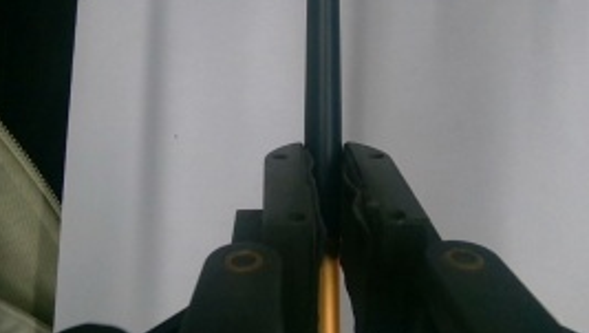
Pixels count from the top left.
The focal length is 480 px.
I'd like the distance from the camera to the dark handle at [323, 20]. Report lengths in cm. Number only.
9.6
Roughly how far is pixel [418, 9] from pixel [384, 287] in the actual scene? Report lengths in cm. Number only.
17.2
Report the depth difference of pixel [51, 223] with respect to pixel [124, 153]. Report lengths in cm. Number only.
5.1
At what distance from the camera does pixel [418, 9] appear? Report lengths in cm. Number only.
21.5
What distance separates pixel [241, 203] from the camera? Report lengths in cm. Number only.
20.8
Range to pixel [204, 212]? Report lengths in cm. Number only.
20.6
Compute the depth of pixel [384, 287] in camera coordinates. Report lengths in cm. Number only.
7.4
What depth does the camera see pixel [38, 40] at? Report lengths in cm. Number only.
23.2
